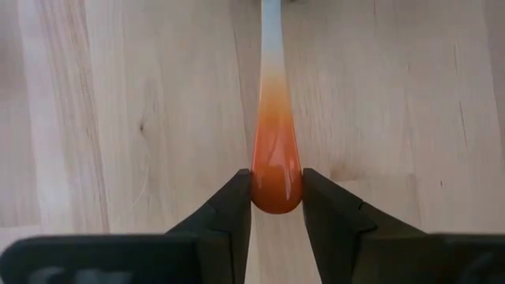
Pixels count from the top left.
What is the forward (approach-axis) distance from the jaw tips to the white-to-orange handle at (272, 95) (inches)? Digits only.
0.6
